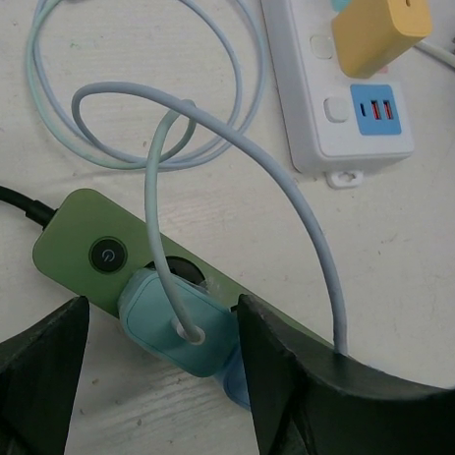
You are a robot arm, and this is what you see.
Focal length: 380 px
Query: Would a rightward swipe starting at the green power strip located at (92, 246), as seen by the camera, head toward the yellow plug located at (373, 31)?
Result: yes
Query: With col = int(2 * x / width), which index would the yellow plug located at (373, 31) get, column 0 or column 1?
Result: column 1
Query: In this photo, which way should my eyes move to go from the white power strip located at (348, 125) to the green power strip located at (92, 246), right or left?
Result: left
Query: Would you be wrong to say the white power strip located at (348, 125) is in neither the centre nor the right of the picture?
Result: yes
